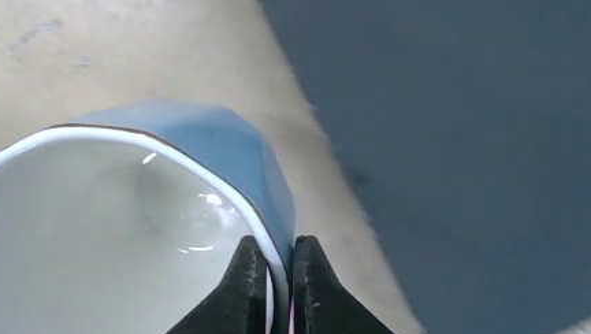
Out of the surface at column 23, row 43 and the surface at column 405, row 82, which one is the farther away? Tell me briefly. Looks like the surface at column 23, row 43.
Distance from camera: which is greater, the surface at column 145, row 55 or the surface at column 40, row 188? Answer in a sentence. It's the surface at column 145, row 55.
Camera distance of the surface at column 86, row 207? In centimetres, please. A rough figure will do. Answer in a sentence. That's 17 cm.
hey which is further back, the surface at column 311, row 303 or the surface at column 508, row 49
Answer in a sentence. The more distant is the surface at column 508, row 49.
